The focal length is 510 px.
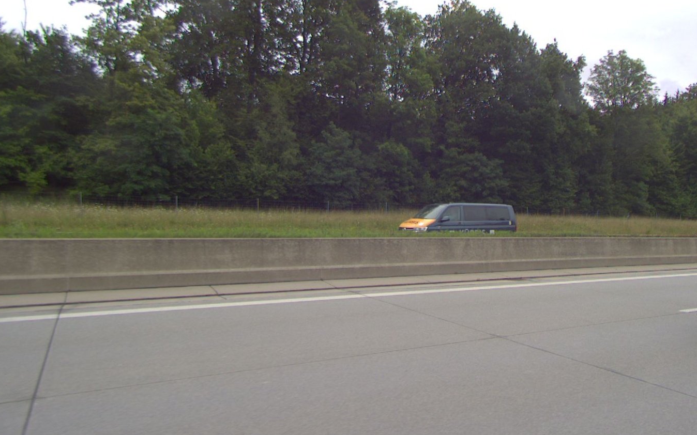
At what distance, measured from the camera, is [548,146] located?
210ft

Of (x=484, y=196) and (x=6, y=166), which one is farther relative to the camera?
(x=484, y=196)

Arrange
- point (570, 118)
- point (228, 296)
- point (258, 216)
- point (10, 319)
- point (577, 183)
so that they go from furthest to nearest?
point (577, 183) → point (570, 118) → point (258, 216) → point (228, 296) → point (10, 319)

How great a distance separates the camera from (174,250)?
407 inches

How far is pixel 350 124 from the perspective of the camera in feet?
197

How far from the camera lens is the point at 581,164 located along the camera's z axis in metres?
71.0

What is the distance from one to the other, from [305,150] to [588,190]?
41586 millimetres

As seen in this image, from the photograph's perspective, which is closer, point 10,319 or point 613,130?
point 10,319

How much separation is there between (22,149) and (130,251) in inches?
1580

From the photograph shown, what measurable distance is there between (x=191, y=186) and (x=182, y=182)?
3.16ft

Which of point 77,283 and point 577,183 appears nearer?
point 77,283

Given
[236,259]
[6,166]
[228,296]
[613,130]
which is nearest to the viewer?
[228,296]

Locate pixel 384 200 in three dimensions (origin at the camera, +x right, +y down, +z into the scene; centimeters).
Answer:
(399, -178, 5421)

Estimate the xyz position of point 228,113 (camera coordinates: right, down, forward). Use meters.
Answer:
(-11.95, -10.05, 52.22)

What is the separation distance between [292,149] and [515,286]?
38.0 meters

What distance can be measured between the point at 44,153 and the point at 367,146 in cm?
2935

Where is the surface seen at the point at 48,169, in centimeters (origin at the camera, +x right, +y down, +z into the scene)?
(-2370, -368, 4249)

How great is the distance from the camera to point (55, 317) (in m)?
7.35

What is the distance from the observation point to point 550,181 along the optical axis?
64159mm

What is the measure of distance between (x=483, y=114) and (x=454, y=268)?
51.4 meters

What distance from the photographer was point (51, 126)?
45.7 meters

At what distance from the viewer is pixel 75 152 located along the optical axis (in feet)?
140

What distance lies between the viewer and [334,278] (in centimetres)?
1149
